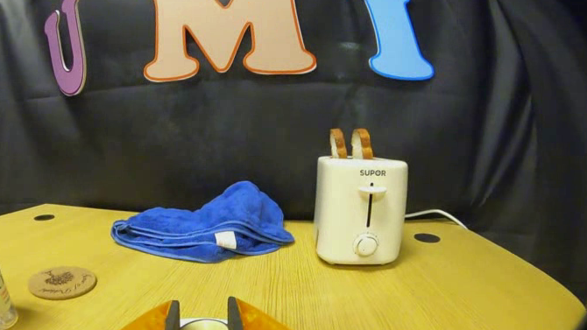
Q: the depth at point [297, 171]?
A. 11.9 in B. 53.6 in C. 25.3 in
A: C
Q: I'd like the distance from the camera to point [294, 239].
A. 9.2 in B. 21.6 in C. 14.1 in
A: B
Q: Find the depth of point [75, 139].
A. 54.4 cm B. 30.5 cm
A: A
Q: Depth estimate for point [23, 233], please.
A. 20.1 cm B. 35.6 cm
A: B
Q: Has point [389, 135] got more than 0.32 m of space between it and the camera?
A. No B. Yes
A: B
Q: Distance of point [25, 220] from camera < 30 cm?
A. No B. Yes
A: A
